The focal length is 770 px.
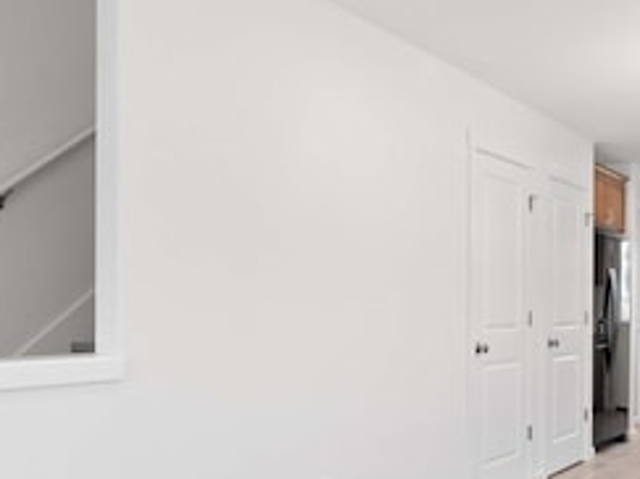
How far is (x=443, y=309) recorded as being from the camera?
13.8 ft

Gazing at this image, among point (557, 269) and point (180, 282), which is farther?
point (557, 269)

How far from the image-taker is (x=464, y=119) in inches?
178

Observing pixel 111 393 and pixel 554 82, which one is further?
pixel 554 82

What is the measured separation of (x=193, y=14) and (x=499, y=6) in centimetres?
147

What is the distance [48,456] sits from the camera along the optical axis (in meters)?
2.32

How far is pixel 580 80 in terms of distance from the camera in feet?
15.3

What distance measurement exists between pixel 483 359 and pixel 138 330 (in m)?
2.57

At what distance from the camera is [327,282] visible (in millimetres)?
3445

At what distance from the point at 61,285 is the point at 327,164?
1477 millimetres

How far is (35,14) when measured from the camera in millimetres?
3795

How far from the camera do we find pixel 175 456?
270 cm

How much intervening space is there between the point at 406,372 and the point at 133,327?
1748 millimetres

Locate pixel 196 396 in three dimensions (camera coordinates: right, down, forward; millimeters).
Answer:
(-450, 581, 2782)

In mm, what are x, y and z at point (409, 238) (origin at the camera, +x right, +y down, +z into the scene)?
(472, 5, 3988)

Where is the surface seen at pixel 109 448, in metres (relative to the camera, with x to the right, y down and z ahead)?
(-0.69, 0.69, 2.49)

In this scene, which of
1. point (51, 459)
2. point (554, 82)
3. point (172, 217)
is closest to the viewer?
point (51, 459)

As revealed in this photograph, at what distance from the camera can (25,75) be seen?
374 centimetres

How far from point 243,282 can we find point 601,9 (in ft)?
6.83

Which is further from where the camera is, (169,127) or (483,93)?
(483,93)

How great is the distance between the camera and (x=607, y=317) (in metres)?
6.40

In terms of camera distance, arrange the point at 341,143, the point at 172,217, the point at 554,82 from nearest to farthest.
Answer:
1. the point at 172,217
2. the point at 341,143
3. the point at 554,82

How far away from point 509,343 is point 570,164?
1712 mm
